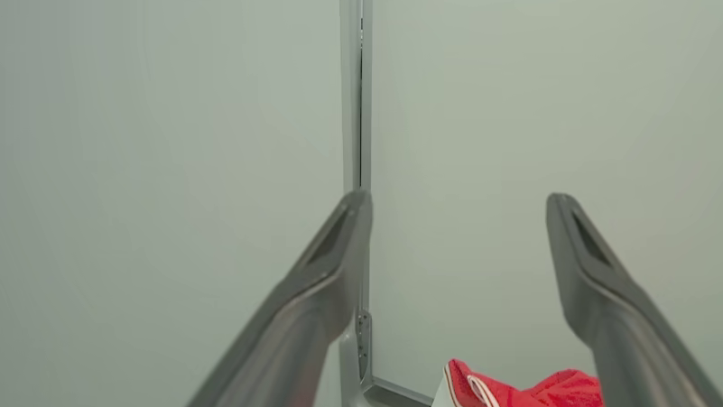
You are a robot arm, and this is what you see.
Q1. How far into the scene is the point at (385, 98), counting from the camera?
A1. Approximately 91.2 cm.

Q2. In the actual world, the point at (385, 98) is how far from the point at (705, 170)?
A2. Approximately 59.8 cm.

Q3. depth from camera for the point at (84, 219)
A3. Approximately 53.9 cm.

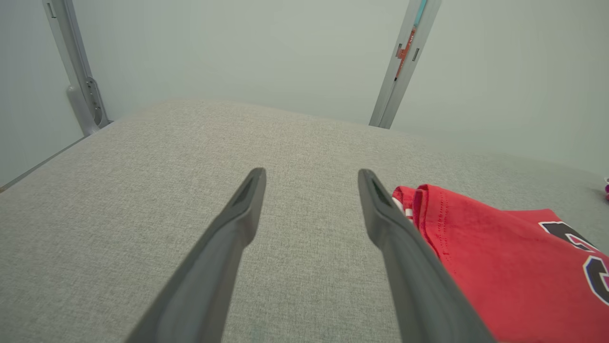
Q4. How far into the scene is the point at (231, 180), counting from the camera?
A4. Approximately 26.5 cm.

Q5. In the actual world, the garment at (500, 266) is how far from the point at (231, 180)?
A5. Approximately 27.3 cm.

Q6. depth from camera for the garment at (500, 266)
A6. Approximately 19.2 cm.

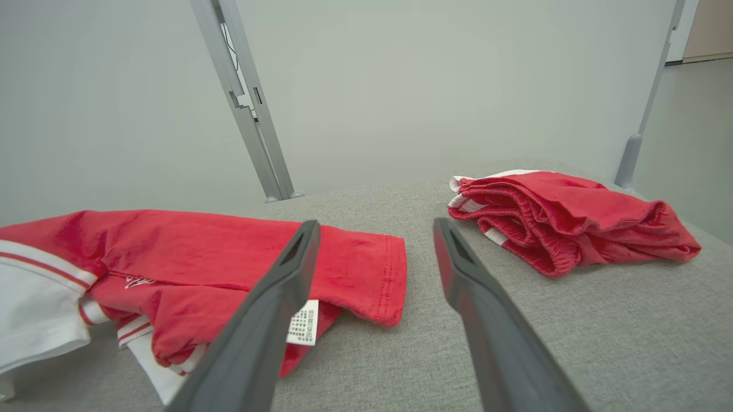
Q7. How far into the scene is the red-and-white knit shirt at (201, 240), counting from the camera?
A7. Approximately 22.6 cm.

Q8. In the actual world, the red-and-white knit shirt at (201, 240) is how far from the small white care label at (302, 323)?
A8. Approximately 11.4 cm.

Q9. depth from camera for the small white care label at (302, 323)
A9. Approximately 17.9 cm.

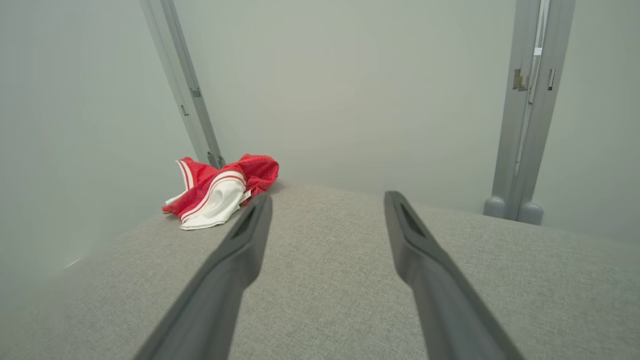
Q10. How far into the scene is the garment at (219, 191), counting from the camera?
A10. Approximately 42.4 cm.

Q11. In the actual world, the point at (596, 176) is how far from the garment at (219, 191)?
A11. Approximately 65.5 cm.

Q12. depth from camera for the point at (586, 299)
A12. Approximately 22.7 cm.

